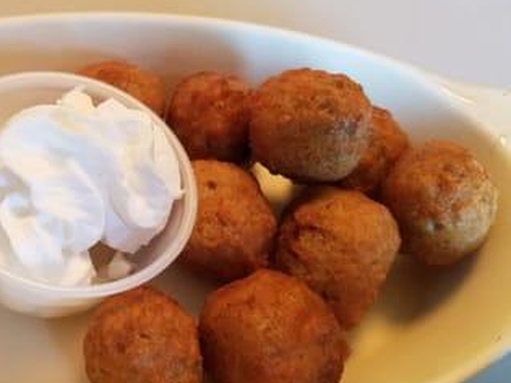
What's the z-distance of the white whipped cream swirl at pixel column 75, row 190 from the camera? I need it in millimeters. Roughly is fine.
The white whipped cream swirl at pixel column 75, row 190 sits about 283 millimeters away.
